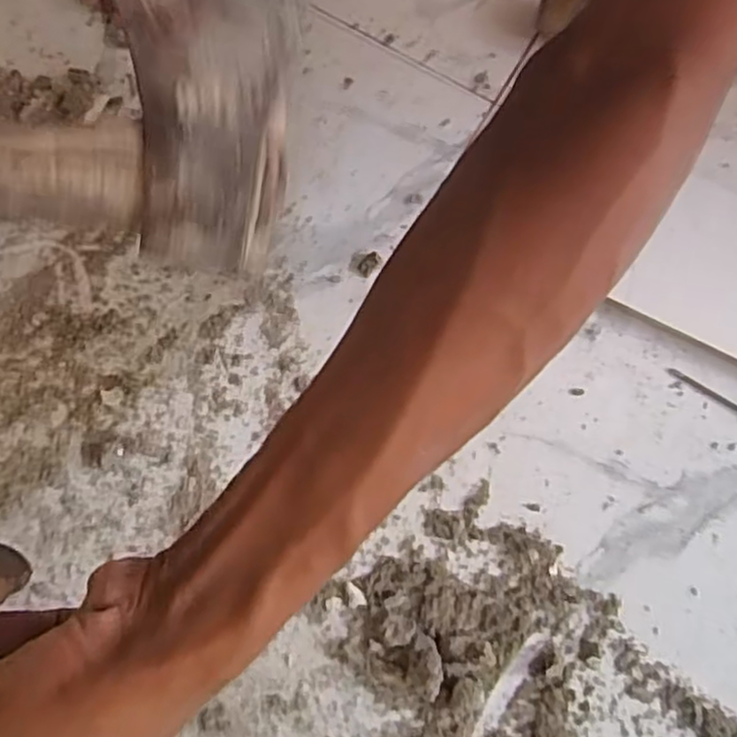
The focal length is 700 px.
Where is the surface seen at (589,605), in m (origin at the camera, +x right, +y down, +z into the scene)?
(0.114, 0.120, 0.359)

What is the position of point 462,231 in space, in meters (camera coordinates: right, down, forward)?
(0.032, -0.046, 0.229)

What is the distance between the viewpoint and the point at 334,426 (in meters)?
0.234

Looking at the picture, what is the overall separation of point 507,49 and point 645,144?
237 millimetres

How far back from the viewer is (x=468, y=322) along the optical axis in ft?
0.725

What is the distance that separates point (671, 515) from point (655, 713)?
9.5 centimetres

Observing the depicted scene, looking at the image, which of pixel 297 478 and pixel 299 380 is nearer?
pixel 297 478

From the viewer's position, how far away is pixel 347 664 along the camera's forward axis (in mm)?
371

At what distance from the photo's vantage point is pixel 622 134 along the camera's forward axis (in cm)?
20.3

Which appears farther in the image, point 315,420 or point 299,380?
point 299,380

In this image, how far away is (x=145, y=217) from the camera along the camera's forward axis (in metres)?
0.223

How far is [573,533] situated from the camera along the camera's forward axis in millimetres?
365

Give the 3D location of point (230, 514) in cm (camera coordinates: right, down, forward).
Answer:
(-4.4, 4.7, 24.2)

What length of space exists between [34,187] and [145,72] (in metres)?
0.050

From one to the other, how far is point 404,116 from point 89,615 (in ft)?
0.989

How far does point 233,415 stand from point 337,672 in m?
0.142

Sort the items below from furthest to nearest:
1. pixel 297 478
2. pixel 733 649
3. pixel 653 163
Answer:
pixel 733 649 → pixel 297 478 → pixel 653 163

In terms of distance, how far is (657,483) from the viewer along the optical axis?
1.195 ft

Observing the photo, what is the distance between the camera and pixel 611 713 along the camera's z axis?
1.156 ft

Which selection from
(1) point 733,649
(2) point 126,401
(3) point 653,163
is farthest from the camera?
(2) point 126,401

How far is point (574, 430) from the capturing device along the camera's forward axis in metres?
0.374

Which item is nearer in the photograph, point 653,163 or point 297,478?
point 653,163

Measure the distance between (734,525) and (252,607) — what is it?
0.852ft
